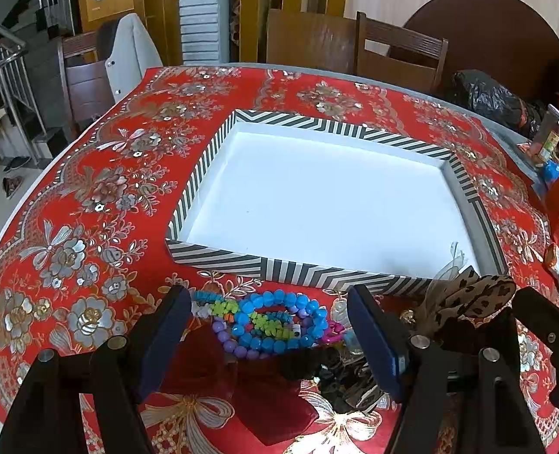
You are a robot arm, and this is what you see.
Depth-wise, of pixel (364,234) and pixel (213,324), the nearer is pixel (213,324).
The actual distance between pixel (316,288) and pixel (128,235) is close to 18.8 cm.
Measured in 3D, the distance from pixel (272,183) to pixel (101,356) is 25.6 cm.
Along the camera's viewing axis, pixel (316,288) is 22.1 cm out.
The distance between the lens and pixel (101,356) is 6.0 cm.
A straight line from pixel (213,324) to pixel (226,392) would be 5.2 cm long.
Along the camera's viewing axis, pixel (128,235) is 23.8 cm out.
